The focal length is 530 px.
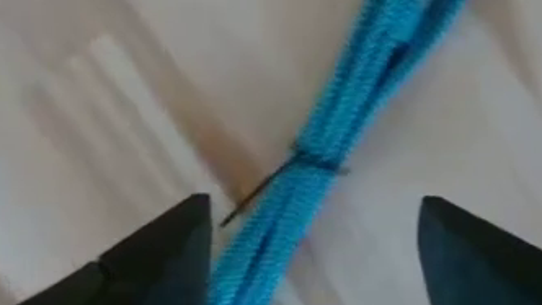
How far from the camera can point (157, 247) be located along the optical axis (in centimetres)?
8.1

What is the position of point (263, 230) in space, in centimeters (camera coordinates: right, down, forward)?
(-0.2, 2.6, 17.6)

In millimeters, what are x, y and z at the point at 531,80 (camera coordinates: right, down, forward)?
(86, -24, 173)

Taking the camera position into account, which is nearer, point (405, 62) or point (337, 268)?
point (405, 62)

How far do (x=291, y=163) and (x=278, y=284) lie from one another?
0.154ft

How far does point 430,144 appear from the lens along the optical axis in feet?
0.59

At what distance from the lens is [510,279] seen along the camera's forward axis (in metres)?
0.07

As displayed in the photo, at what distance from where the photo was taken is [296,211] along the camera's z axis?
174 mm

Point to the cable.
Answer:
(355, 108)

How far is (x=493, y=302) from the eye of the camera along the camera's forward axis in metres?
0.08

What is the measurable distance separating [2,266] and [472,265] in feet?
0.56

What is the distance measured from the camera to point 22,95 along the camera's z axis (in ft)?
0.59

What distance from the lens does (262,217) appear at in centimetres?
17.6

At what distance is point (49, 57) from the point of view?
0.18m

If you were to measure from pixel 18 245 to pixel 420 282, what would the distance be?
14.5cm

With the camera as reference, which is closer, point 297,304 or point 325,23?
point 325,23

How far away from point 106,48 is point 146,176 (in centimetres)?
4.6

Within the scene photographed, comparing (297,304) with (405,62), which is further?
(297,304)
